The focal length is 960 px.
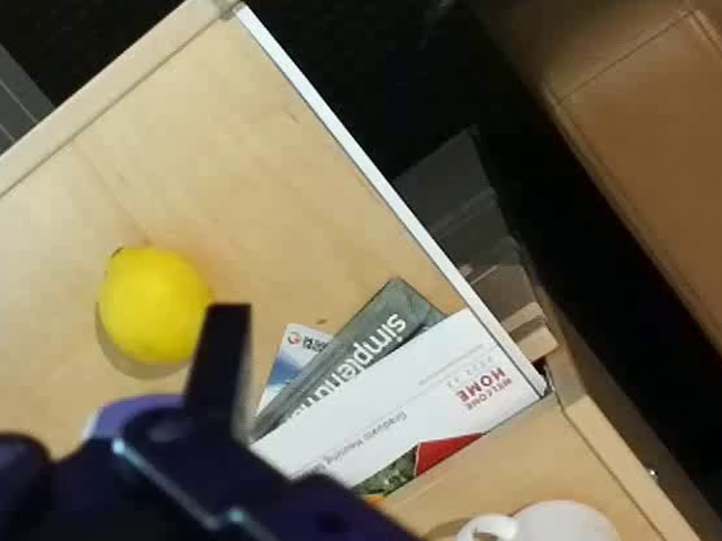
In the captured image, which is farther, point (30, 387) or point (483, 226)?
point (483, 226)

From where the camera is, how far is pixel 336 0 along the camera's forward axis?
1.26 metres

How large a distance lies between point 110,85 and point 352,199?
163 mm

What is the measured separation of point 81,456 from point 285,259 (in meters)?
0.50

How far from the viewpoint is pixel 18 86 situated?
3.606 ft

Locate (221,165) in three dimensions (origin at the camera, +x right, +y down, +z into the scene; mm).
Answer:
(-87, -66, 595)

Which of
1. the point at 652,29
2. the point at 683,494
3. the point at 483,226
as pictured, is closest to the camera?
the point at 652,29

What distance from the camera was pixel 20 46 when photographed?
4.176 ft

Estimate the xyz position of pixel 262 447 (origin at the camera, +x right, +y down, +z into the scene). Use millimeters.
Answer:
(-68, 122, 665)

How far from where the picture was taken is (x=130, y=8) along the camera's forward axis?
126.4 cm

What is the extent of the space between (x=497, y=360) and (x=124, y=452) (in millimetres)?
536

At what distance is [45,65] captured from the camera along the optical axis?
4.200 ft

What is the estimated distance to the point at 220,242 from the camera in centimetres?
61.3

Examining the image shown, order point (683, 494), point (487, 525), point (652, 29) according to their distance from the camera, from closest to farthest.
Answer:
1. point (652, 29)
2. point (487, 525)
3. point (683, 494)

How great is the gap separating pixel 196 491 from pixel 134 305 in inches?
18.77

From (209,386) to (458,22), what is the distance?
3.942ft

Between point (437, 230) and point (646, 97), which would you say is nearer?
point (646, 97)

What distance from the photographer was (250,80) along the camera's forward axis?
57.4 centimetres

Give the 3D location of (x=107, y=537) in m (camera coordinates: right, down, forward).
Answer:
(-0.030, 0.031, 0.113)

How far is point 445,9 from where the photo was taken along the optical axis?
4.148ft

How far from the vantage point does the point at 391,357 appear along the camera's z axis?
636 mm

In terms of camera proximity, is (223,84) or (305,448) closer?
(223,84)

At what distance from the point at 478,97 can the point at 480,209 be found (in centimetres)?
41.0
